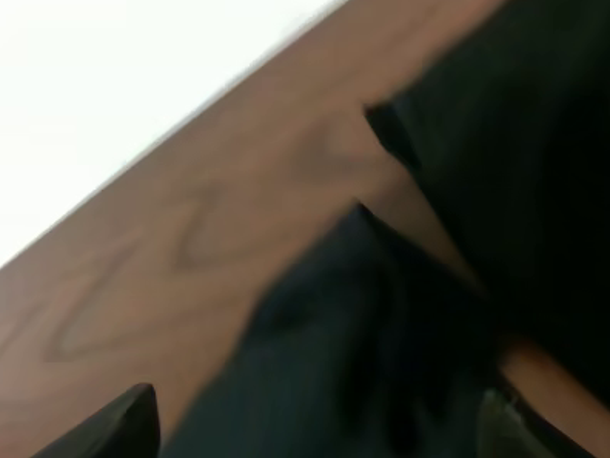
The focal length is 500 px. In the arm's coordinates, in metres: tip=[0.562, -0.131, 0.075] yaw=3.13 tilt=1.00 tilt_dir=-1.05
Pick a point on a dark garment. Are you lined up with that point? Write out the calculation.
Dark garment: pixel (603, 134)
Going straight down, the gripper lands at: (475, 434)
Gap right in the picture ≈ 0.051 m
Gap up in the picture ≈ 0.082 m
Picture right, in the arm's axes = (cos(yaw), sin(yaw)) = (cos(3.13), sin(3.13)) = (-1.000, 0.012)
Picture up, in the arm's axes = (-sin(yaw), cos(yaw)) = (-0.012, -1.000)
Move = gap right * picture right + gap up * picture up = 0.051 * (-1.000, 0.012) + 0.082 * (-0.012, -1.000) = (-0.052, -0.081) m
New position = tip + move = (0.562, -0.131) + (-0.052, -0.081) = (0.510, -0.212) m
Distance to move = sqrt((-0.052)^2 + (-0.081)^2) = 0.096 m
Lined up (within 0.02 m)? 0.096 >= 0.02, so no
